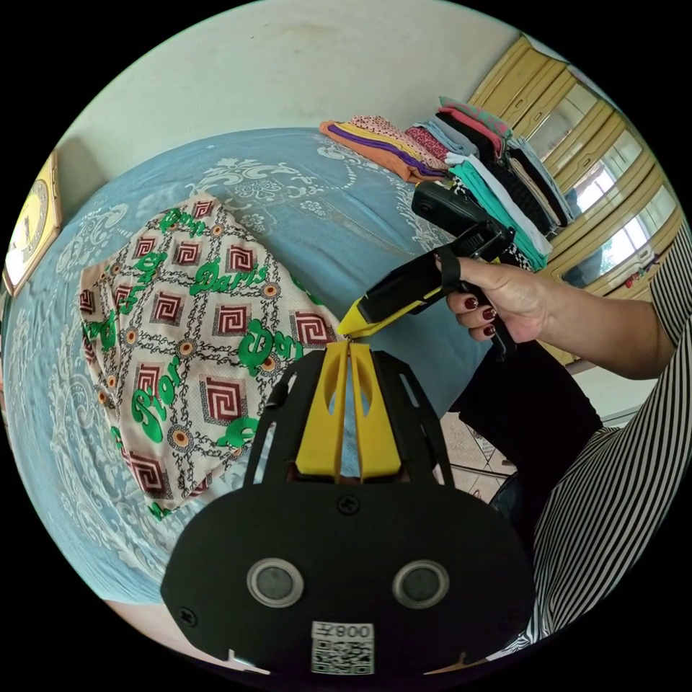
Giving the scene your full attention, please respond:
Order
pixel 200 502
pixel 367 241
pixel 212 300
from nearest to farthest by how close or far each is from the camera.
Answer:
1. pixel 200 502
2. pixel 212 300
3. pixel 367 241

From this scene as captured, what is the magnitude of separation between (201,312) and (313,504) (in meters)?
0.296

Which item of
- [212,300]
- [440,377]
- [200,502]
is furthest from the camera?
[440,377]

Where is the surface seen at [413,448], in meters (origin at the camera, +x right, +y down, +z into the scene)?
(0.024, 0.035, 0.066)

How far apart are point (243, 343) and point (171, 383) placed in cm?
10.3

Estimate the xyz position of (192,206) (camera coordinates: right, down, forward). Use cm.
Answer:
(-32.6, -30.4, 27.8)

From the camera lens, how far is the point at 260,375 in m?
0.229

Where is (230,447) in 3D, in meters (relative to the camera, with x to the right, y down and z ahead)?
(-0.138, 0.112, 0.198)

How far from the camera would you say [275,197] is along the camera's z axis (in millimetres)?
389

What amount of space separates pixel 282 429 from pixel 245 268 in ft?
0.989

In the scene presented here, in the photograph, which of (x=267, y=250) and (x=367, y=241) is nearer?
(x=267, y=250)

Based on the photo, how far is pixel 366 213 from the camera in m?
0.447

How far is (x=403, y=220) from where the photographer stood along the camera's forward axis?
48.3cm

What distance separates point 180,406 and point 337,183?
2.160 feet

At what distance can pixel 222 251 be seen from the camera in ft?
0.920

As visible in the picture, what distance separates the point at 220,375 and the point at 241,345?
0.046 meters

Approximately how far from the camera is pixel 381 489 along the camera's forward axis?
50mm

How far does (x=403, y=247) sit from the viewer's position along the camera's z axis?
1.426 ft

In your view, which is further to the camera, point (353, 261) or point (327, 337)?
point (353, 261)

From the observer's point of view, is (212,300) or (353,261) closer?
(212,300)

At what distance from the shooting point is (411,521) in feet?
0.138

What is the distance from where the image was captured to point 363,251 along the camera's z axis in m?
0.391

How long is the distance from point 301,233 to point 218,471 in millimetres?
423
